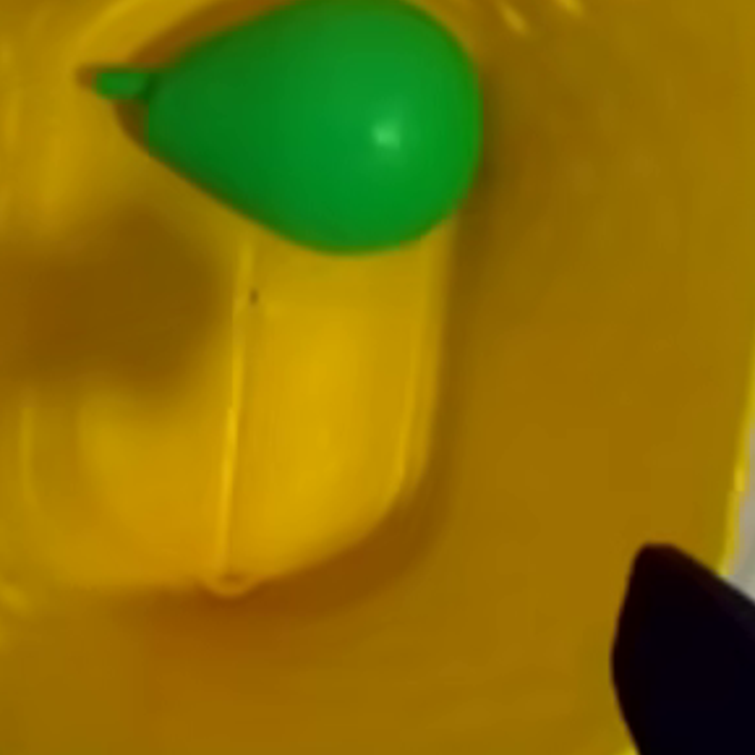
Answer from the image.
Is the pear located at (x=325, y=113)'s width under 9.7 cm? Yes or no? yes
